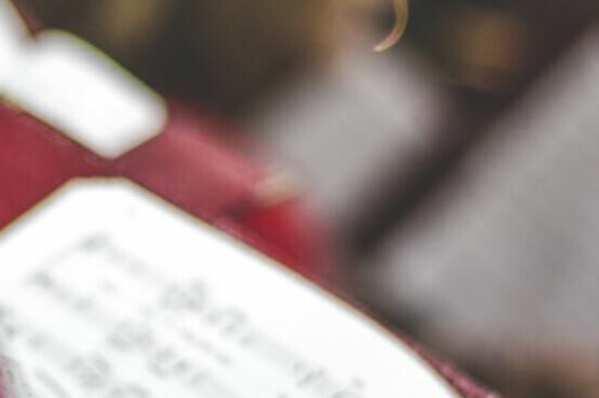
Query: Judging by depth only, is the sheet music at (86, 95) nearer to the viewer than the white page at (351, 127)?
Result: Yes.
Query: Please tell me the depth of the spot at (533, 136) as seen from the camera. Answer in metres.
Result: Depth: 2.1 meters.
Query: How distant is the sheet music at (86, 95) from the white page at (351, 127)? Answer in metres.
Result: They're about 0.7 meters apart.
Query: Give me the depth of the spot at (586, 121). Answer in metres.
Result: Maybe 2.1 meters.
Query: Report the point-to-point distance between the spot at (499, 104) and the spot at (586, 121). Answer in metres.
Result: My estimate is 0.1 meters.
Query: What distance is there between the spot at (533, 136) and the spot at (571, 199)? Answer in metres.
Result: 0.1 meters or so.
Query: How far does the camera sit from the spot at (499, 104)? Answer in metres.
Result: Looks like 2.1 meters.
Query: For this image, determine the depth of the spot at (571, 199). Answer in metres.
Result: It's about 2.1 meters away.
